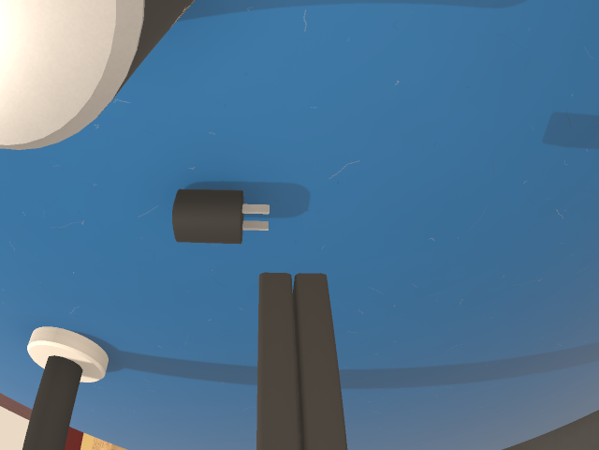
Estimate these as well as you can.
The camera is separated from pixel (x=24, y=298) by 29.5 cm.
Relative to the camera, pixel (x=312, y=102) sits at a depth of 19.1 cm.
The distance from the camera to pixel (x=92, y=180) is 21.4 cm.
